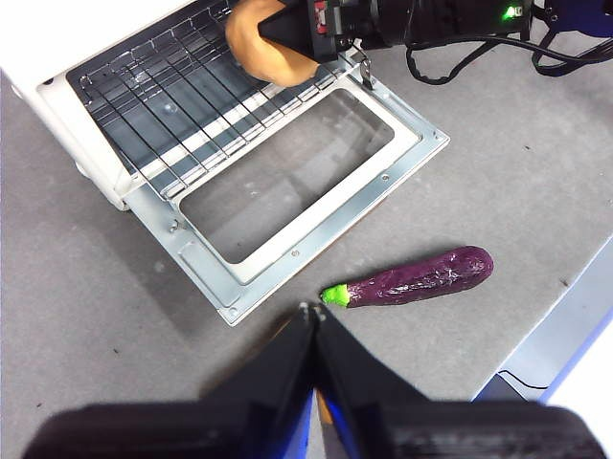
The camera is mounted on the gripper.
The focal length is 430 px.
### When the purple eggplant is pulled away from the tan potato, which side of the purple eggplant goes first, left or right?
right

### Imagine looking back at the camera from the far side of the scene. Would the purple eggplant be on your right or left compared to the tan potato?
left

